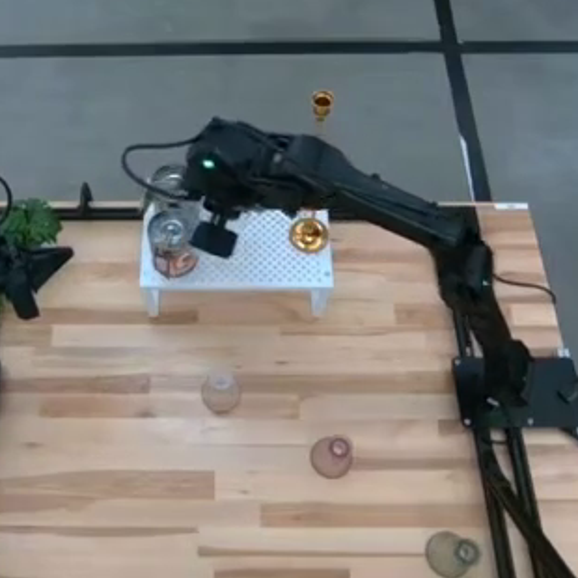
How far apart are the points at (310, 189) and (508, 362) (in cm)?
44.0
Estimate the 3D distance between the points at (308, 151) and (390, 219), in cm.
12.4
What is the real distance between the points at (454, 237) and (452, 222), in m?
0.019
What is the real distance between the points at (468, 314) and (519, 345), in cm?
16.1
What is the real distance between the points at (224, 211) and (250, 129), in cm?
11.9
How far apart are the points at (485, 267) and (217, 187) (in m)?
0.353
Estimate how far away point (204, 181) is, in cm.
78.5
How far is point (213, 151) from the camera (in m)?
0.694
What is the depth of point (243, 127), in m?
0.822
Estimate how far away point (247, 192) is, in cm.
74.4
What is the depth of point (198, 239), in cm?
82.1
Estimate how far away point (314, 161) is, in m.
0.672
